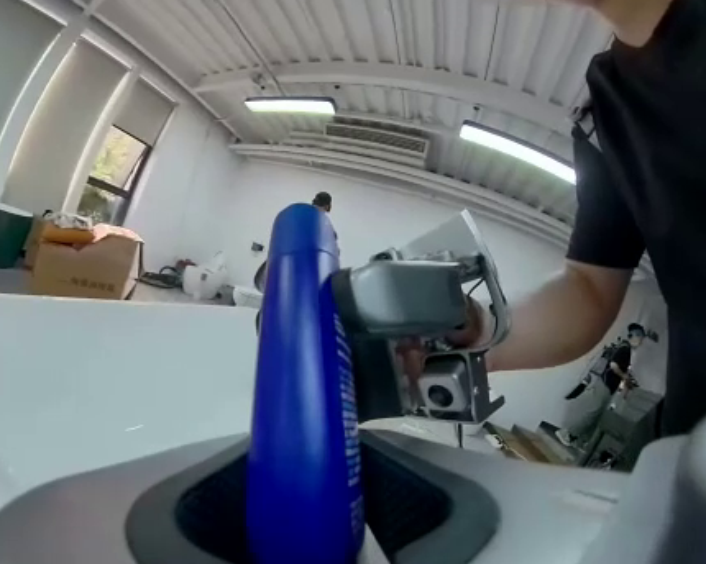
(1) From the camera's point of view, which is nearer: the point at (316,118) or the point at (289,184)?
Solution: When the point at (316,118) and the point at (289,184) are compared by distance to the camera, the closer is the point at (316,118).
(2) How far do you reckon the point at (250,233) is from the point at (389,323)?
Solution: The direct distance between the point at (250,233) and the point at (389,323) works out to 4.30 m.
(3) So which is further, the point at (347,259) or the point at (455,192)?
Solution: Comparing the point at (347,259) with the point at (455,192), the object at greater depth is the point at (347,259).
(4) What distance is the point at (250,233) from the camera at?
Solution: From where the picture was taken, the point at (250,233) is about 3.95 m away.
